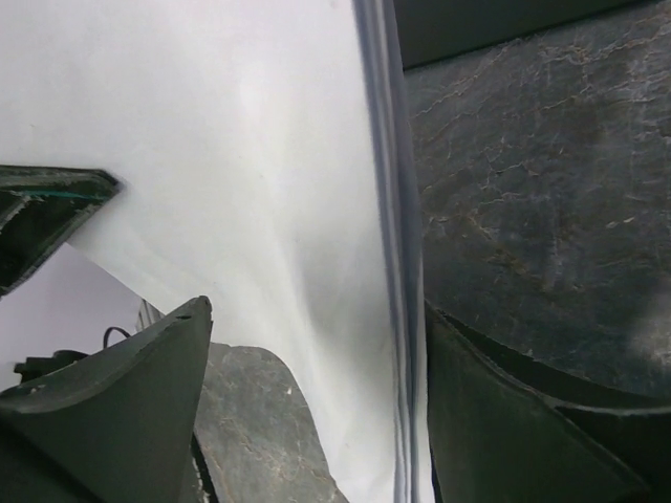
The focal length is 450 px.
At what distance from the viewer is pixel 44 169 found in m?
0.190

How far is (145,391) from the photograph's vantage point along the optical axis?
88mm

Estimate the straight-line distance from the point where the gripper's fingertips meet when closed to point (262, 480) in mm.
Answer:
191

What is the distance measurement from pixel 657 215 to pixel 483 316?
6.2 cm

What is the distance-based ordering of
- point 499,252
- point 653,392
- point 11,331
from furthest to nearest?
point 11,331 → point 499,252 → point 653,392

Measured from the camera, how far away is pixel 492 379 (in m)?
0.082

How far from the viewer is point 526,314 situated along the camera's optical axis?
151mm

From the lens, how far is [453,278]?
182 millimetres

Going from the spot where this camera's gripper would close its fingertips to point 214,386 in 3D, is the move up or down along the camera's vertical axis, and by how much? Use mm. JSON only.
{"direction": "down", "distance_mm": 103}

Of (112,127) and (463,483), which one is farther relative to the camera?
(112,127)

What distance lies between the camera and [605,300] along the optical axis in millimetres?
132

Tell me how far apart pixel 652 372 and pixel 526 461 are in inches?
2.84

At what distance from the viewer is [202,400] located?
416mm

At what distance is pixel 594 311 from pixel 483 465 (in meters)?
0.071

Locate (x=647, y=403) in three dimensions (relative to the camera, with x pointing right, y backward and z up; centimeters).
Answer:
(4.4, -6.5, -2.1)

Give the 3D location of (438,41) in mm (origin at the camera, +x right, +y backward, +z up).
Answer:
(49, -218, 100)

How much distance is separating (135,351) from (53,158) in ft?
0.462

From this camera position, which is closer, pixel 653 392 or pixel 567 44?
pixel 653 392

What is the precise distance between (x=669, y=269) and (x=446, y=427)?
0.232 feet

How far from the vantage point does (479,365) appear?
89mm

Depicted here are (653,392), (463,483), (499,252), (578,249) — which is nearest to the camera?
(463,483)

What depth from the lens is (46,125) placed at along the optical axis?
0.181m

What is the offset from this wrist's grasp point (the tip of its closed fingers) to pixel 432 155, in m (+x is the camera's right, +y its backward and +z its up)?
(0.053, -0.059, 0.061)

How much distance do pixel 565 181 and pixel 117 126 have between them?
16.8 centimetres

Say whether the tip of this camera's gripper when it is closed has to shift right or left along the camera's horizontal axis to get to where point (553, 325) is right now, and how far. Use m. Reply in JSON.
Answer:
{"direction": "right", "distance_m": 0.076}

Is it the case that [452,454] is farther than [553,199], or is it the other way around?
[553,199]

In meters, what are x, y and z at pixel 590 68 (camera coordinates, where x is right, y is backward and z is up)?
(0.082, -0.149, 0.059)
